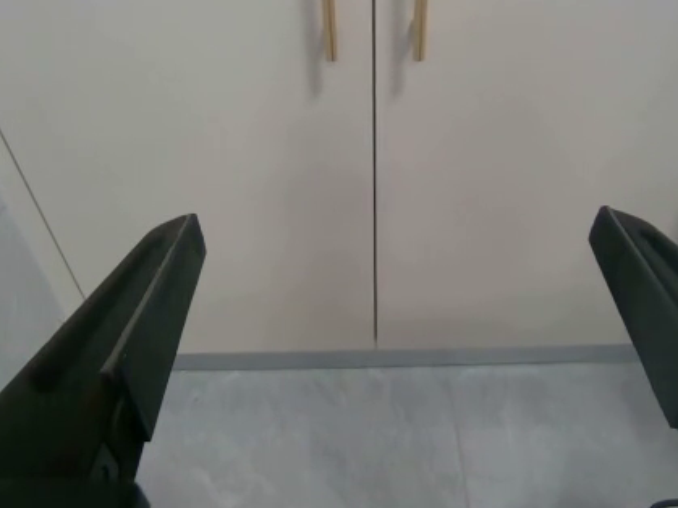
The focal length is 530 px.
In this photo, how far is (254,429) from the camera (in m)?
0.781

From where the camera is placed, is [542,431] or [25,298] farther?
[542,431]

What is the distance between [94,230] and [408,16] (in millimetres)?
419

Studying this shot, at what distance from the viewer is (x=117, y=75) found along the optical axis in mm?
492

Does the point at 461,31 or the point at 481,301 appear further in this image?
the point at 481,301

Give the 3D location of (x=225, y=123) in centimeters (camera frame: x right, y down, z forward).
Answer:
(-11.3, -12.9, 52.1)

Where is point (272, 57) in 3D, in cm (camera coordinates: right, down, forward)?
(-6.1, -18.0, 47.8)

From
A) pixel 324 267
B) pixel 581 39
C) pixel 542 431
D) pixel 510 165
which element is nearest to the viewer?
pixel 581 39

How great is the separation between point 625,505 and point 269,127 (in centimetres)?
66.8

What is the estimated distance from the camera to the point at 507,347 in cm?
73.9

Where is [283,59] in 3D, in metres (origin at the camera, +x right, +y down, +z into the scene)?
(-0.051, -0.179, 0.479)

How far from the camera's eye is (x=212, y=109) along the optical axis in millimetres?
512

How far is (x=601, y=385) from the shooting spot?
79.2cm

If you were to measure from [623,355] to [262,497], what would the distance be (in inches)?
23.47

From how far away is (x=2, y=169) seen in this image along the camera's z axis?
22.00 inches

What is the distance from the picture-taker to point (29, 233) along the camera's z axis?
0.613 m

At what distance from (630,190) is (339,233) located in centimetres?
32.9

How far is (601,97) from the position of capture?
0.493 metres

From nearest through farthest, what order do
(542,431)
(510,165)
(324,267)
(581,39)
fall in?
(581,39), (510,165), (324,267), (542,431)

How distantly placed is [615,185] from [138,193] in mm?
523

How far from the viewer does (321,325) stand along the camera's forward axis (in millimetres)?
714

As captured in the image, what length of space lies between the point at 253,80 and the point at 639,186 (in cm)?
42.5

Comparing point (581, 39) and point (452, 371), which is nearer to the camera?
point (581, 39)
